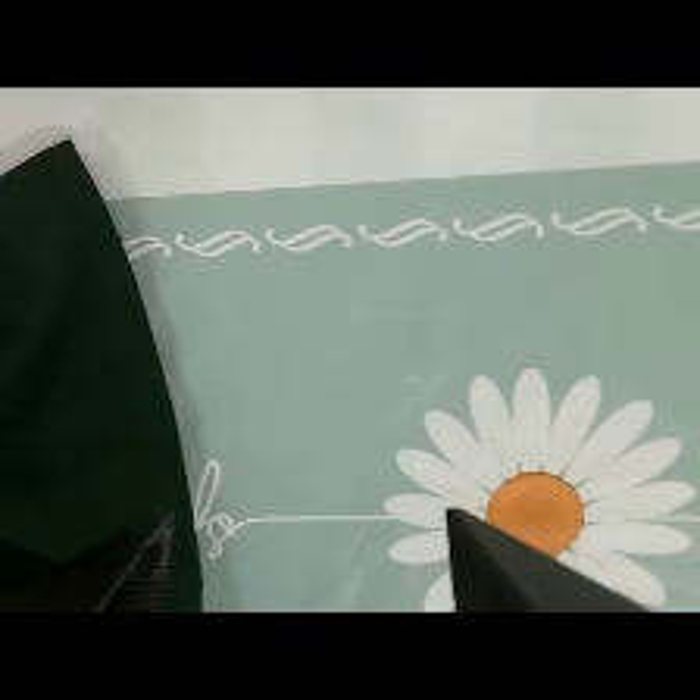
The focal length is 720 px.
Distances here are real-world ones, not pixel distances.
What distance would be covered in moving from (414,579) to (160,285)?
0.529ft

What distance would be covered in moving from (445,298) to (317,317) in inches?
1.96

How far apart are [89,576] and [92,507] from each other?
17.4 cm

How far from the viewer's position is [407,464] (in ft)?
0.955

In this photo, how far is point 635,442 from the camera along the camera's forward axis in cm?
27.6

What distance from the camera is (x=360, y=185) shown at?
26.6cm

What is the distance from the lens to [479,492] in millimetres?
290

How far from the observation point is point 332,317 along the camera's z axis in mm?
280

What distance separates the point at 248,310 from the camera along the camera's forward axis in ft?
0.932

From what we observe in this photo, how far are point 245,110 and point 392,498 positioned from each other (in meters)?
0.162

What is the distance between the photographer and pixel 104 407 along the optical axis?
0.986 ft

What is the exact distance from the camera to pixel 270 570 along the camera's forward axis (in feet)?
1.026

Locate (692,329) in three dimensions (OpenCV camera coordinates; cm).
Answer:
(14.2, -2.2, 26.3)

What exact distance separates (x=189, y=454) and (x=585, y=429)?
0.526ft

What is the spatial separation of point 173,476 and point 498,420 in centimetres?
13.6

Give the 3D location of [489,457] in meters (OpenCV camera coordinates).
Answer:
(0.074, 0.027, 0.286)

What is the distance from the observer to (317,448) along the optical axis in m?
0.295

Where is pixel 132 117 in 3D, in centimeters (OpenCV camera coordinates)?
(-6.4, -10.3, 27.1)
